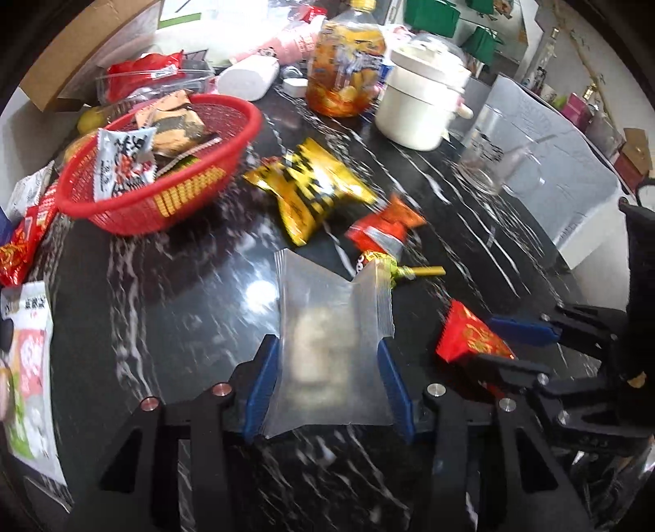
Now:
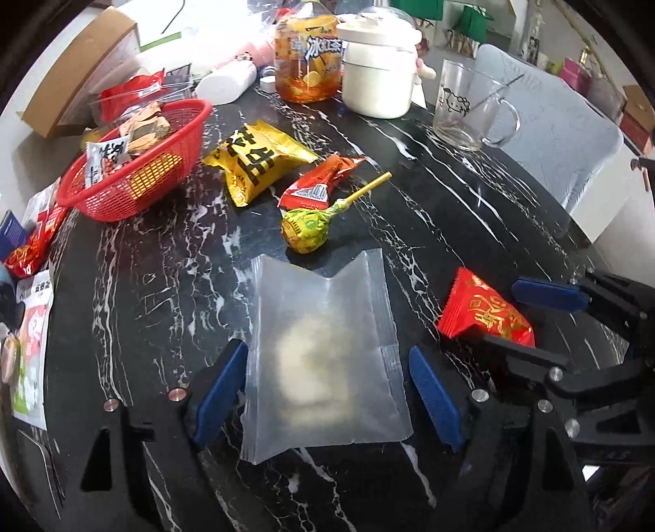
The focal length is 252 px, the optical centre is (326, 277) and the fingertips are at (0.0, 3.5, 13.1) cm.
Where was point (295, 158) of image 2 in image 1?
[354, 195]
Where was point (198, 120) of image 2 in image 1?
[250, 132]
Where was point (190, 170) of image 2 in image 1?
[226, 184]
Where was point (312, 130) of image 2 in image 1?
[351, 154]
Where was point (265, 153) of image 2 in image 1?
[326, 186]
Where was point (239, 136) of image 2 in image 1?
[295, 158]
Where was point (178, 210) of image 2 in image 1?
[215, 234]
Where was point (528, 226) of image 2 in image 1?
[534, 276]
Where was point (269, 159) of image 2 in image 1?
[333, 195]
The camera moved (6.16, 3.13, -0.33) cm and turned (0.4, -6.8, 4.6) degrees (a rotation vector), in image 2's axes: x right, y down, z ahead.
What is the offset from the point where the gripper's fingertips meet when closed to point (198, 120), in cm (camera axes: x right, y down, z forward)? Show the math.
Same point in image 1: (250, 132)
Lens distortion: too large to triangulate
Depth by eye ≈ 15.2 cm
Right of the camera ≈ -10.1 cm
Down from the camera ≈ -12.4 cm
From the fingertips = (right, down, depth) − fingertips = (-10.1, -12.4, 15.2) − (0.0, 3.5, 13.1) = (-10.1, -15.9, 2.1) cm
Between the fingers? no
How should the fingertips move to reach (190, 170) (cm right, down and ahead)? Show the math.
Same point in image 1: (226, 184)
Lens distortion: too large to triangulate
Depth by eye ≈ 19.3 cm
Right of the camera ≈ -12.5 cm
Down from the camera ≈ -9.8 cm
From the fingertips = (right, down, depth) − fingertips = (-12.5, -9.8, 19.3) − (0.0, 3.5, 13.1) = (-12.5, -13.3, 6.2) cm
Between the fingers? no
